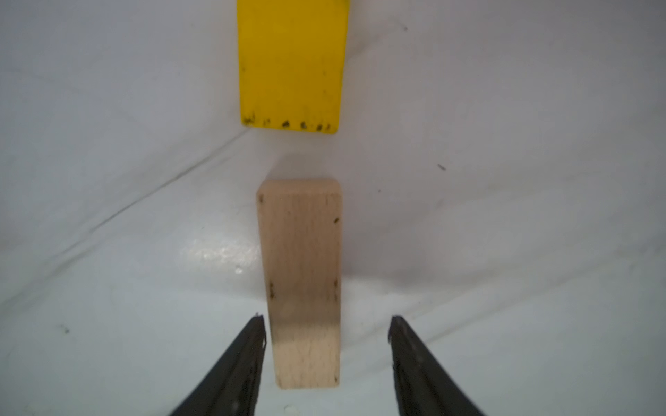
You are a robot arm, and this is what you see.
**Question:** How far must I translate sideways so my jaws align with the yellow block at [292, 33]? Answer in a sentence.
**Answer:** To be in line with the yellow block at [292, 33], the fingertips should slide 0.9 cm left.

**Question:** Compute the depth of the yellow block at [292, 33] in camera coordinates. Answer in a sentence.
**Answer:** The estimated depth of the yellow block at [292, 33] from the camera is 6.0 cm.

